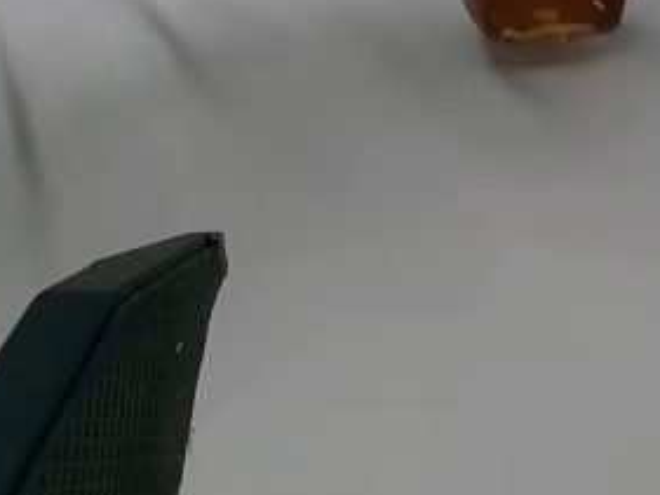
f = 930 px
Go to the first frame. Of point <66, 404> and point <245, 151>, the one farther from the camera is point <245, 151>.
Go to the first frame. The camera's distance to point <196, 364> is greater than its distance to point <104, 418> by 0.9 inches.
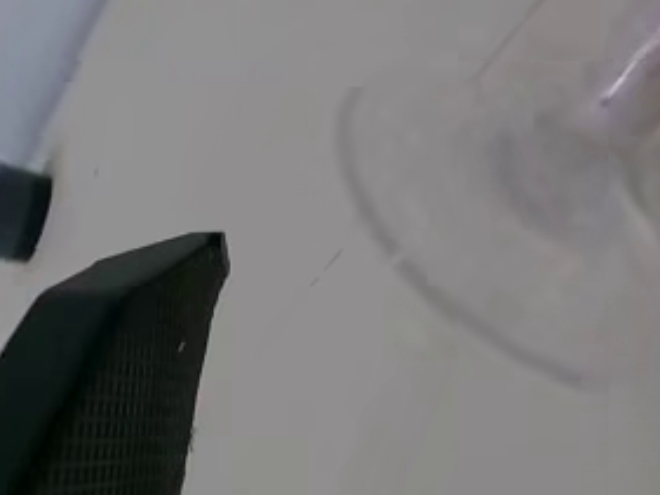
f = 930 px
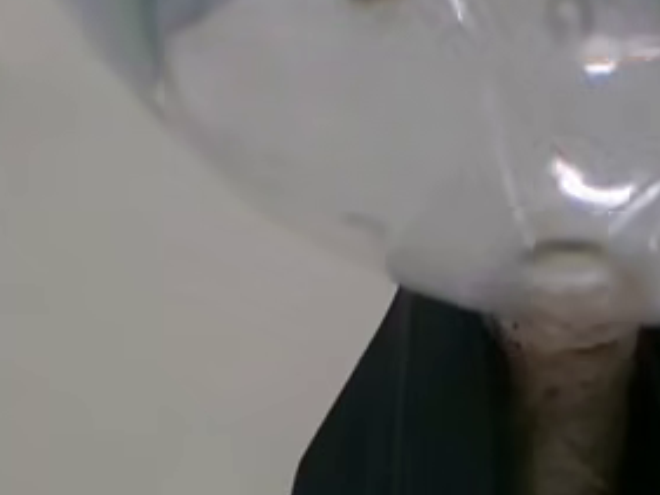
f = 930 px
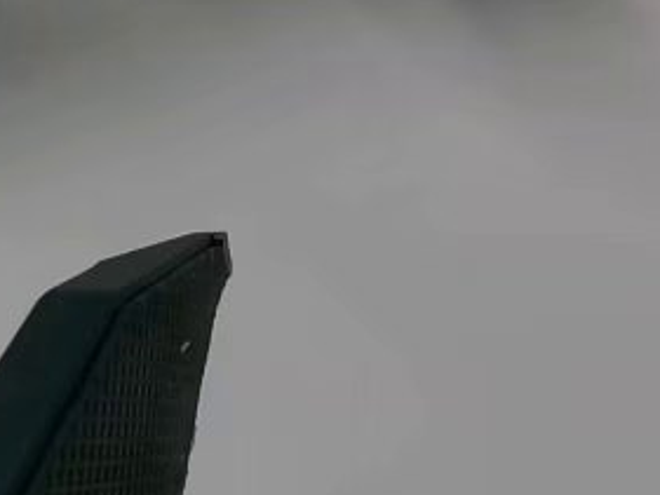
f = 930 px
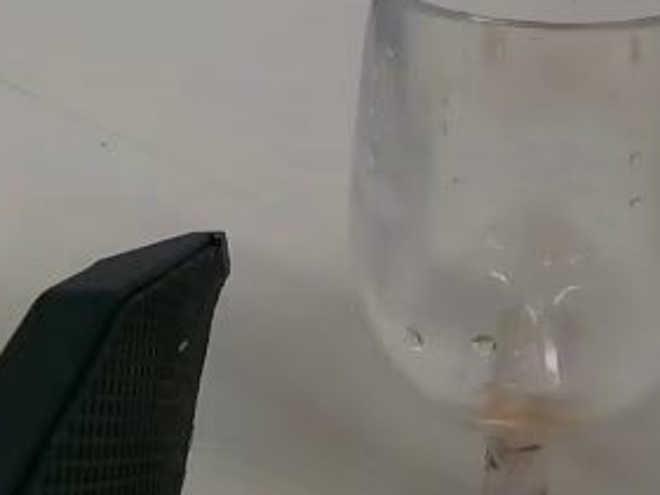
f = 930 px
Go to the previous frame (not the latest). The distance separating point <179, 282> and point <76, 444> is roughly 0.9 inches.
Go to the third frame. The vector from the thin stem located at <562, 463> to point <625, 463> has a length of 0.2 inches.
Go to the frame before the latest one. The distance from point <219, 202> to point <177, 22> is 3.6 inches.
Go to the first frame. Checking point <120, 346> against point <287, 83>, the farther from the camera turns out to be point <287, 83>.
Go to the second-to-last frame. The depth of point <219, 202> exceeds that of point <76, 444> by 7.1 inches.
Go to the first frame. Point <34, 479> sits 2.5 inches from the camera.
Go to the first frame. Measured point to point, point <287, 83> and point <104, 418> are 10.1 inches apart.
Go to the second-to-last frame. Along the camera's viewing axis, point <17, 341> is 3.0 inches out.
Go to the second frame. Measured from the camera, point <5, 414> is 2.6 inches away.
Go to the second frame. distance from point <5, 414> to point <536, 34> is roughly 6.7 inches
